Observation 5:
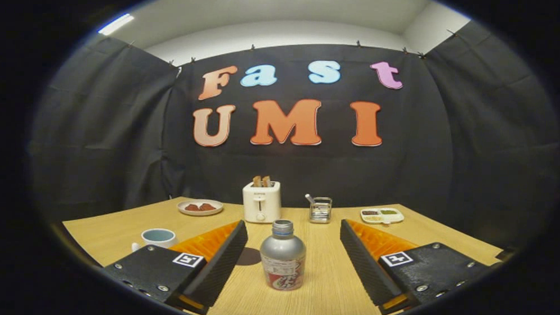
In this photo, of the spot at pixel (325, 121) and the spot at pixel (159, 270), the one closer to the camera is the spot at pixel (159, 270).
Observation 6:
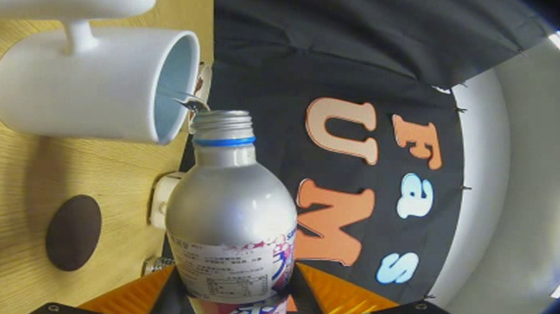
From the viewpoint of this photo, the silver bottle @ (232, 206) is 97 millimetres away.
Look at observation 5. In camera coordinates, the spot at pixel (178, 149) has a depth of 1081 millimetres.
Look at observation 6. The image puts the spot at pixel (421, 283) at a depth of 909 millimetres.
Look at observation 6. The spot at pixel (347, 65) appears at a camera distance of 917 millimetres.
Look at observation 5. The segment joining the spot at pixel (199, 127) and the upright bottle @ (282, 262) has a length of 1075 millimetres.
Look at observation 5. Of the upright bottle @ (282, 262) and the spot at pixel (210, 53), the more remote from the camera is the spot at pixel (210, 53).
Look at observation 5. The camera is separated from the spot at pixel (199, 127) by 1087 millimetres.
